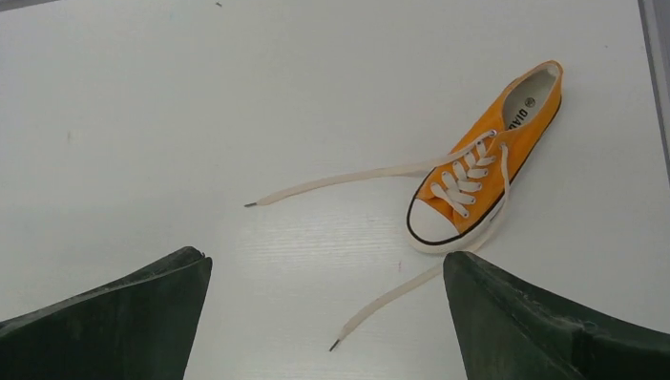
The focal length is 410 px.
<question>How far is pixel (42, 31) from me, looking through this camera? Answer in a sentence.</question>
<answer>Seen from the camera, pixel (42, 31) lies at a depth of 75 cm.</answer>
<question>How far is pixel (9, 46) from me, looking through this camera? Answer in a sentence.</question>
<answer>Seen from the camera, pixel (9, 46) lies at a depth of 76 cm.</answer>
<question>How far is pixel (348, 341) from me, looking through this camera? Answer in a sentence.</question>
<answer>Seen from the camera, pixel (348, 341) lies at a depth of 50 cm.</answer>
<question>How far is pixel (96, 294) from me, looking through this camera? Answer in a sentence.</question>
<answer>Seen from the camera, pixel (96, 294) lies at a depth of 10 cm.</answer>
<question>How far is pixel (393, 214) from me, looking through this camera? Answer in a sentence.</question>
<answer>Seen from the camera, pixel (393, 214) lies at a depth of 52 cm.</answer>
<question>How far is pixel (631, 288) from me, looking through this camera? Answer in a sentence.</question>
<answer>Seen from the camera, pixel (631, 288) lies at a depth of 44 cm.</answer>
